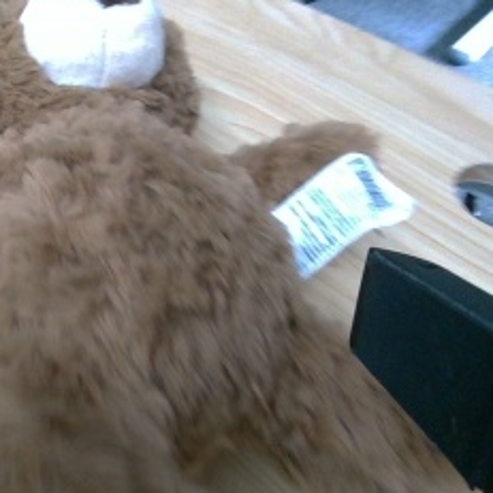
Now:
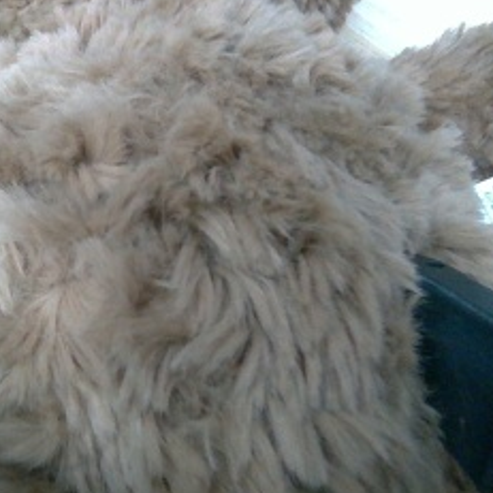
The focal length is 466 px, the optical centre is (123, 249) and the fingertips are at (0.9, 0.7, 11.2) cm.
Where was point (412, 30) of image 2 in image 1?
[225, 146]
